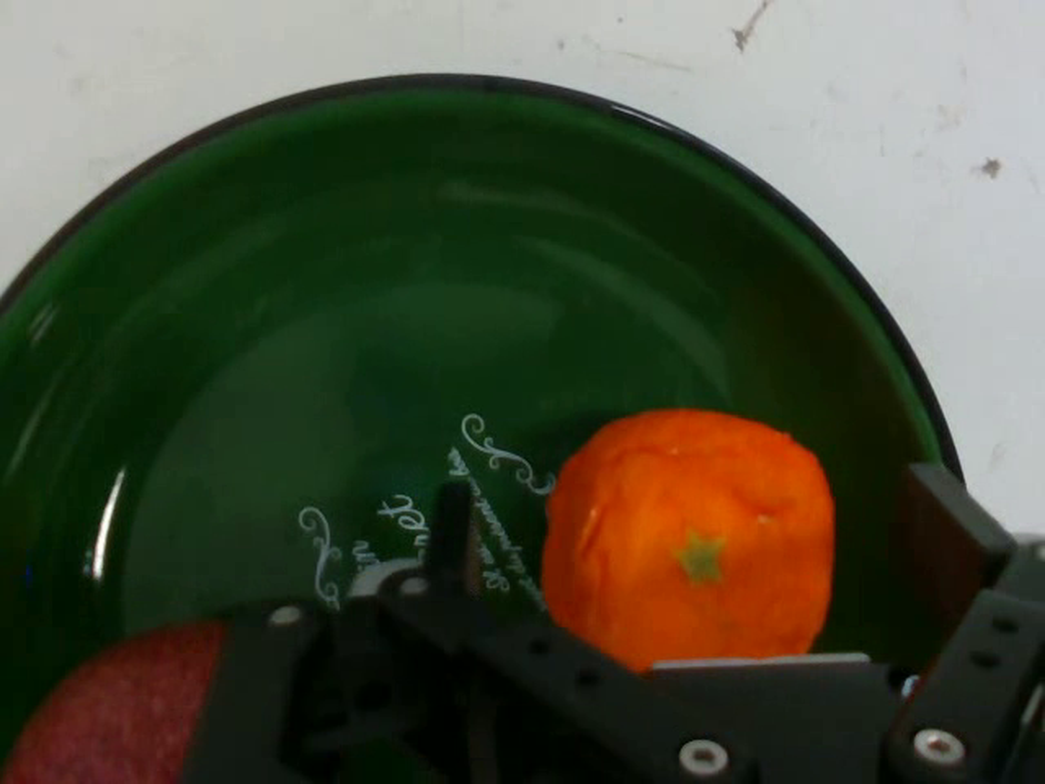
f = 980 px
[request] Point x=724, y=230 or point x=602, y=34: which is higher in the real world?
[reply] It's point x=724, y=230.
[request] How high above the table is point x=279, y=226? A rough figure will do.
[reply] It's 16mm up.
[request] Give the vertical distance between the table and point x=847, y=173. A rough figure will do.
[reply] Its height is 0mm.
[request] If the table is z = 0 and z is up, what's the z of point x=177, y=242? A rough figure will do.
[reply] Its height is 23mm.
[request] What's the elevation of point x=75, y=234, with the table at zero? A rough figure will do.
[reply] Its height is 33mm.
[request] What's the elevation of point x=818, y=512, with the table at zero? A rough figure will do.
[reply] Its height is 52mm.
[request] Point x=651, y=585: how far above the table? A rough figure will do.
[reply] It's 55mm up.
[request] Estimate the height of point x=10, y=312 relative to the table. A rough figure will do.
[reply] Its height is 34mm.
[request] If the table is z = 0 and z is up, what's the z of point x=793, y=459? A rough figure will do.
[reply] Its height is 52mm.
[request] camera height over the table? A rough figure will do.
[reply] The camera is at 243mm.
